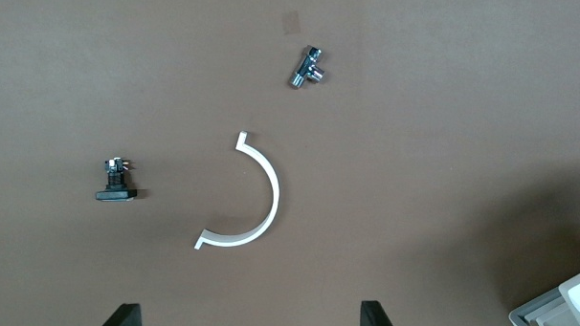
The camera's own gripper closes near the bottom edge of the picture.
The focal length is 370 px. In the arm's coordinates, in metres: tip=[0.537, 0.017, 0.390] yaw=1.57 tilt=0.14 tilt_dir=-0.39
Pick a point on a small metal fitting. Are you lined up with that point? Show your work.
Small metal fitting: pixel (308, 71)
Spot straight below the gripper: (283, 154)
Gap right in the image ~ 0.037 m
Gap up in the image ~ 0.120 m
Image right, in the arm's axes = (cos(yaw), sin(yaw)) = (cos(1.57), sin(1.57)) = (0.001, 1.000)
Image up, in the arm's axes = (-sin(yaw), cos(yaw)) = (-1.000, 0.001)
Move = gap right * image right + gap up * image up = 0.037 * (0.001, 1.000) + 0.120 * (-1.000, 0.001) = (-0.120, 0.037) m
Goal = tip + move = (0.537, 0.017) + (-0.120, 0.037) = (0.417, 0.054) m
Distance to move = sqrt((-0.120)**2 + 0.037**2) = 0.126 m
Lined up (within 0.02 m)? 0.126 >= 0.02, so no
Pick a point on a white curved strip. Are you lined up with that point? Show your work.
White curved strip: pixel (209, 237)
Spot straight below the gripper: (283, 154)
Gap right in the image ~ -0.116 m
Gap up in the image ~ -0.126 m
Image right, in the arm's axes = (cos(yaw), sin(yaw)) = (cos(1.57), sin(1.57)) = (0.001, 1.000)
Image up, in the arm's axes = (-sin(yaw), cos(yaw)) = (-1.000, 0.001)
Move = gap right * image right + gap up * image up = -0.116 * (0.001, 1.000) + (-0.126) * (-1.000, 0.001) = (0.126, -0.116) m
Goal = tip + move = (0.537, 0.017) + (0.126, -0.116) = (0.663, -0.099) m
Distance to move = sqrt(0.126**2 + (-0.116)**2) = 0.171 m
Lined up (within 0.02 m)? 0.171 >= 0.02, so no
